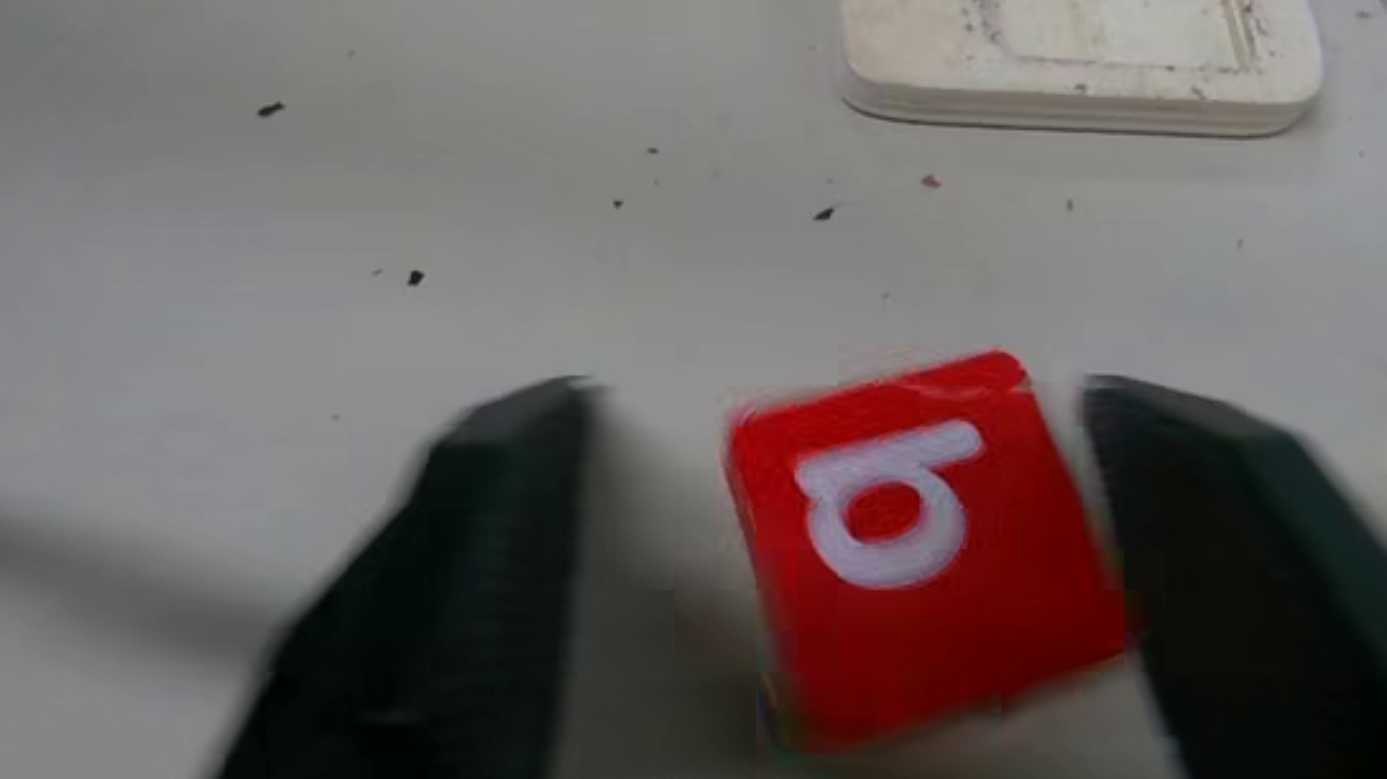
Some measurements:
the red letter block @ 923,552 width (real): 1.2 in
